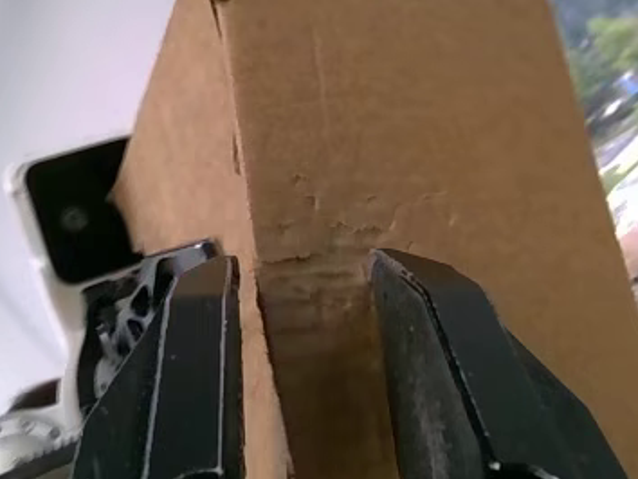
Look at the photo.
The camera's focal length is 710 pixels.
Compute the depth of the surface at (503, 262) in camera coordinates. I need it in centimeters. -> The surface at (503, 262) sits about 11.9 centimeters away.
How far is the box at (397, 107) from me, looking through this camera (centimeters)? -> That's 11.6 centimeters.
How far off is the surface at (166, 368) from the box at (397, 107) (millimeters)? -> Roughly 64 millimeters.
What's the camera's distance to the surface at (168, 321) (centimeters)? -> Looks like 7.5 centimeters.
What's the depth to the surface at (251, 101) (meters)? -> It's about 0.104 meters away.
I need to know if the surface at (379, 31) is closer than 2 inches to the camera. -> Nope
